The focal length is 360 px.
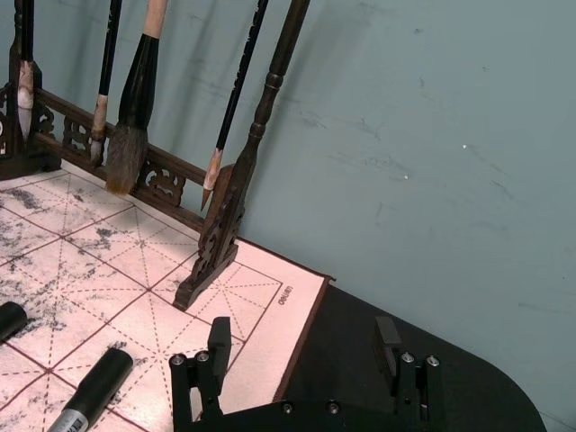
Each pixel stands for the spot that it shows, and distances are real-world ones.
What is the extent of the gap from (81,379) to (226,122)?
0.207 meters

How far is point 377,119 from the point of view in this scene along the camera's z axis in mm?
363

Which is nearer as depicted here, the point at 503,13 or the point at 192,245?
the point at 503,13

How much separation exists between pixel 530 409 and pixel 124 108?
0.469m

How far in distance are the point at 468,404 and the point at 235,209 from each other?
0.281 m

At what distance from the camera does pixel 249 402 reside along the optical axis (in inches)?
10.03

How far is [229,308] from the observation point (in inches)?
13.01

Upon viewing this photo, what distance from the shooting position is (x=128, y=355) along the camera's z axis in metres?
0.237

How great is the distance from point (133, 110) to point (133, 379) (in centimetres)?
20.4

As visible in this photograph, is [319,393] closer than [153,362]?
No

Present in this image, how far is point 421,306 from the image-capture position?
41.7 cm

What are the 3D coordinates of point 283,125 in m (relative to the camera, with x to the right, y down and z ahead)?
(-0.003, -0.100, 0.391)

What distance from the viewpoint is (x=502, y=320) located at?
39.7cm

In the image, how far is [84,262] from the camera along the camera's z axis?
0.316 meters

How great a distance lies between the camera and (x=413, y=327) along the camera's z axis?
0.405m

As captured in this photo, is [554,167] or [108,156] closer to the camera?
[108,156]

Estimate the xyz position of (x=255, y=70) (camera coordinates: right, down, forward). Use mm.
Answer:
(-33, -156, 379)

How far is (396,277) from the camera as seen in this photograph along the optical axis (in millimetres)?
414

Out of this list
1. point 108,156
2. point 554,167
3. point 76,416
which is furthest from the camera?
point 554,167

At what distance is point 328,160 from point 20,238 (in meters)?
0.306

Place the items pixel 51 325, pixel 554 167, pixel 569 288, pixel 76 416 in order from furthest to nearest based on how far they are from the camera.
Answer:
pixel 569 288, pixel 554 167, pixel 51 325, pixel 76 416

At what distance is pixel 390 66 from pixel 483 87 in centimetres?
8.9

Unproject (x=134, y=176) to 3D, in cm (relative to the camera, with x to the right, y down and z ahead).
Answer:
(-13.7, -3.6, 32.0)
